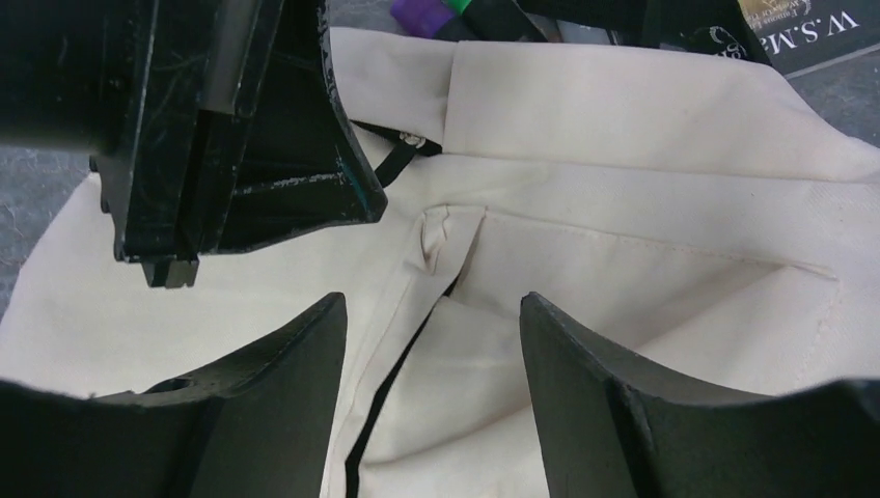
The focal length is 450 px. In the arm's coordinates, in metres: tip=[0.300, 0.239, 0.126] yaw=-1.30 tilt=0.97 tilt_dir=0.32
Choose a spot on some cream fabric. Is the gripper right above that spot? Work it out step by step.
Cream fabric: at (642, 189)
Spot straight below the gripper: (442, 297)
Error right in the picture ≈ 0.087 m
Error up in the picture ≈ 0.047 m
Picture right, in the arm's axes = (cos(yaw), sin(yaw)) = (cos(-1.30), sin(-1.30)) = (0.267, -0.964)
Picture up, in the arm's axes = (-sin(yaw), cos(yaw)) = (0.964, 0.267)
Move = error right × picture right + error up × picture up = 0.087 × (0.267, -0.964) + 0.047 × (0.964, 0.267) = (0.069, -0.071) m
Target = tip + move = (0.300, 0.239) + (0.069, -0.071) = (0.369, 0.168) m
Distance to move = √(0.069² + (-0.071)²) = 0.099 m
Lined up (within 0.02 m)? 0.099 ≥ 0.02, so no
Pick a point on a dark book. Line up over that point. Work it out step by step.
Dark book: at (814, 33)
Spot straight below the gripper: (442, 297)
Error right in the picture ≈ 0.200 m
Error up in the picture ≈ 0.143 m
Picture right, in the arm's axes = (cos(yaw), sin(yaw)) = (cos(-1.30), sin(-1.30)) = (0.267, -0.964)
Picture up, in the arm's axes = (-sin(yaw), cos(yaw)) = (0.964, 0.267)
Move = error right × picture right + error up × picture up = 0.200 × (0.267, -0.964) + 0.143 × (0.964, 0.267) = (0.191, -0.155) m
Target = tip + move = (0.300, 0.239) + (0.191, -0.155) = (0.491, 0.084) m
Distance to move = √(0.191² + (-0.155)²) = 0.246 m
Lined up already (within 0.02 m)? 0.246 ≥ 0.02, so no
